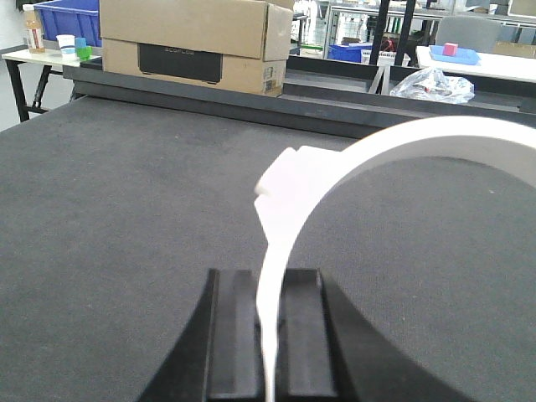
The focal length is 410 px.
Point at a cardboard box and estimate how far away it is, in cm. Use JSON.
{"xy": [216, 43], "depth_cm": 104.5}
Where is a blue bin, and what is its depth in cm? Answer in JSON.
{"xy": [64, 17], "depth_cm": 173.0}
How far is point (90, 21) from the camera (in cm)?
170.8
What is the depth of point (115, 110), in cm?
111.3
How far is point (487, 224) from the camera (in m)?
0.721
